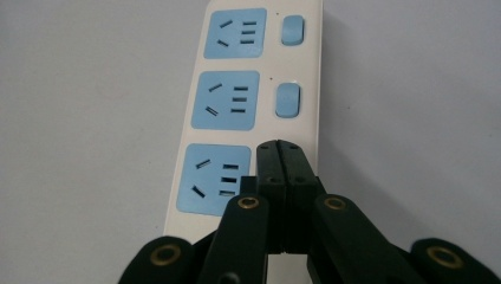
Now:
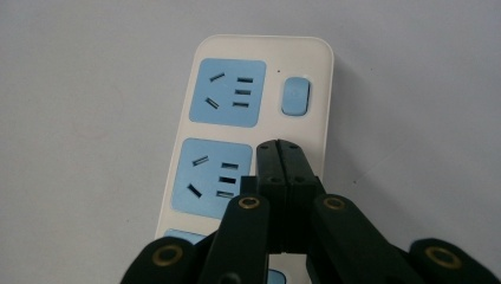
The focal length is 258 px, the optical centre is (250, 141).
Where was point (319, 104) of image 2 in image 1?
[313, 34]
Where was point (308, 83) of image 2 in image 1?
[303, 19]
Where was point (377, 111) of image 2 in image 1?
[363, 50]
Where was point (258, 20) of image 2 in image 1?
out of view
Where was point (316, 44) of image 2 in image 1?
out of view
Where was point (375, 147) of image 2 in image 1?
[364, 78]
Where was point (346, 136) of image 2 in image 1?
[339, 72]
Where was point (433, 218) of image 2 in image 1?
[418, 129]
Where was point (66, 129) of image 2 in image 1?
[91, 93]
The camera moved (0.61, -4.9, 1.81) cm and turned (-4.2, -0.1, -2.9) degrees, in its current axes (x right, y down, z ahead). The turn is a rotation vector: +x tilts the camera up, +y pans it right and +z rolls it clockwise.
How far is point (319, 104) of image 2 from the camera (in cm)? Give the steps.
In image 1: (313, 34)
Lens distortion: small
With the camera's turn undone = (313, 34) rotated by (4.2, 0.1, 2.9) degrees = (322, 15)
Shift in y = 15 − 104 = -89 px
Pixels from centre = 15 − 141 = -126 px
Depth = (focal length × move down − pixels from centre × move ahead) ÷ shift = (258 × (-4.9) − (-126) × 1.81) ÷ (-89) = (-1264.2 − (-228.06)) ÷ (-89) = -1036.14 ÷ (-89) = 11.6 cm
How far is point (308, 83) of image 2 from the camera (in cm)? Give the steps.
In image 1: (303, 19)
Lens distortion: small
With the camera's turn undone = (303, 19) rotated by (4.2, 0.1, 2.9) degrees = (312, -2)
Shift in y = -2 − 83 = -85 px
Pixels from centre = -2 − 141 = -143 px
Depth = (focal length × move down − pixels from centre × move ahead) ÷ shift = (258 × (-4.9) − (-143) × 1.81) ÷ (-85) = (-1264.2 − (-258.83)) ÷ (-85) = -1005.37 ÷ (-85) = 11.8 cm
